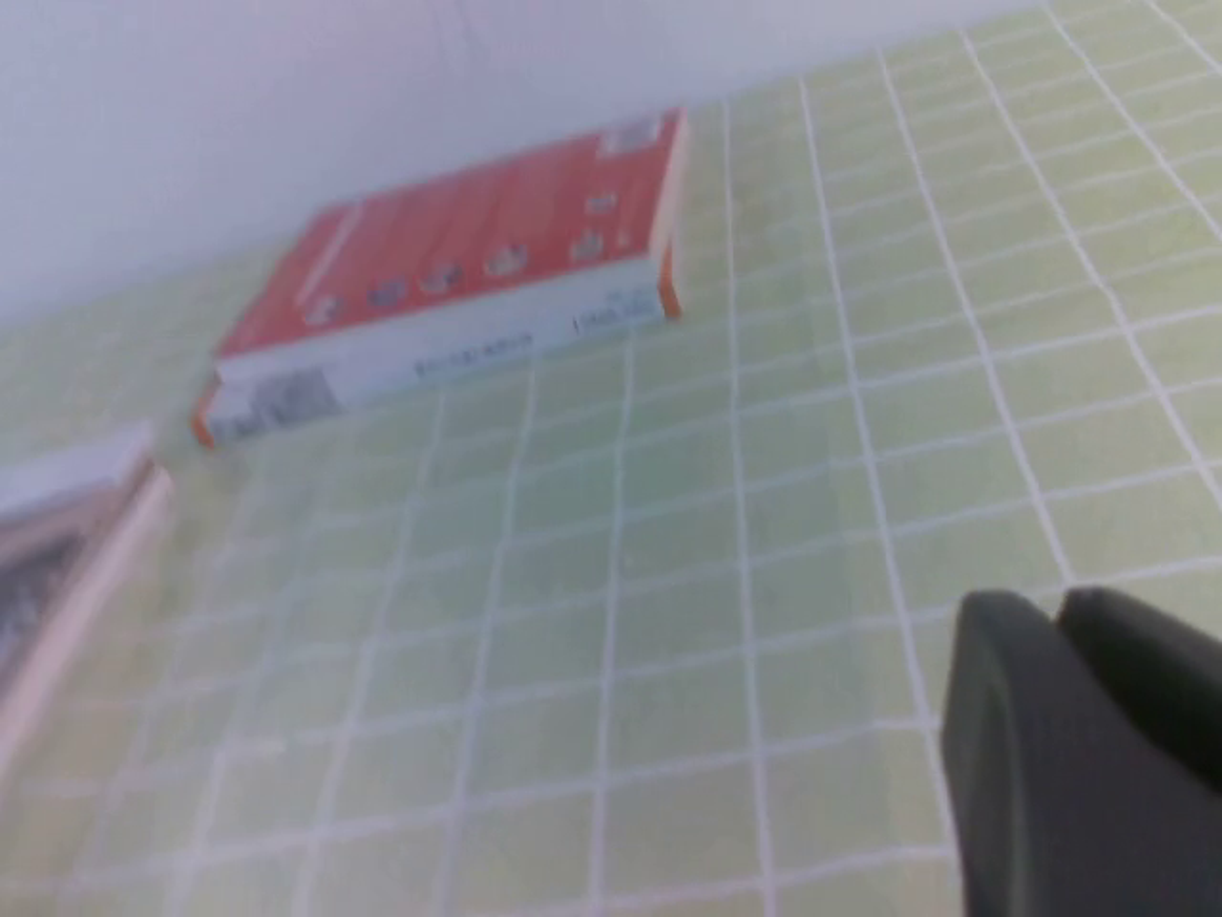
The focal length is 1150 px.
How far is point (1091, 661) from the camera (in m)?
0.098
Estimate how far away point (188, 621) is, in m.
0.484
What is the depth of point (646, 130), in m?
0.642
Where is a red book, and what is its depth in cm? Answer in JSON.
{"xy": [468, 268], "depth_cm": 57.6}
